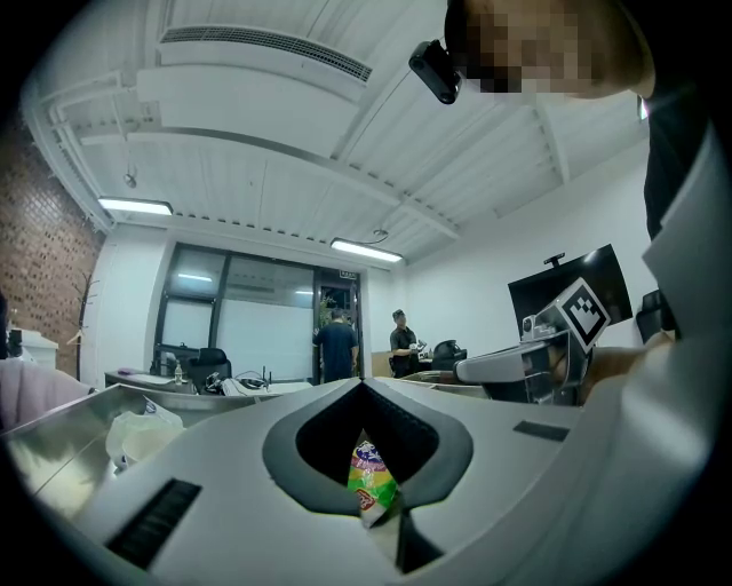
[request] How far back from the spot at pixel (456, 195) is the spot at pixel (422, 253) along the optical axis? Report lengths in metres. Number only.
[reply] 1.50
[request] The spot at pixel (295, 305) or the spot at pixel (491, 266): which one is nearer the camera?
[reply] spot at pixel (491, 266)
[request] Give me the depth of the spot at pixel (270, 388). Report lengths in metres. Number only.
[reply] 1.73
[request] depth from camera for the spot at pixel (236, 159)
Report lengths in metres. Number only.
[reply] 1.28
